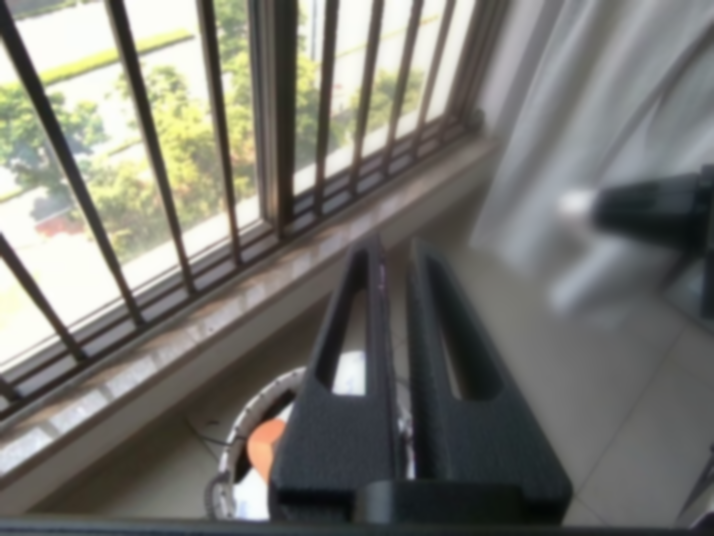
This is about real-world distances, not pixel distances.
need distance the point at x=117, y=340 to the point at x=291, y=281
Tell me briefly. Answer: Just about 1.4 ft.
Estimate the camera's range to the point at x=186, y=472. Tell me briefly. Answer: The depth is 4.0 ft.
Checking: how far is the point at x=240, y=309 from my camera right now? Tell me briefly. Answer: Maybe 3.9 ft.
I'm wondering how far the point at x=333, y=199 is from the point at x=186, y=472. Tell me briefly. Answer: That's roughly 2.7 ft.
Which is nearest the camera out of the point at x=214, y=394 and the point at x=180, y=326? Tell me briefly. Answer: The point at x=180, y=326.
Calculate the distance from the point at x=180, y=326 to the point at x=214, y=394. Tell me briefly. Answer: approx 1.0 ft
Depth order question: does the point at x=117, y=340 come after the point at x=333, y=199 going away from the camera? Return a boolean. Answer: false
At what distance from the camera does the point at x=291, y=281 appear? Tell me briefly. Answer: Close to 4.1 ft.
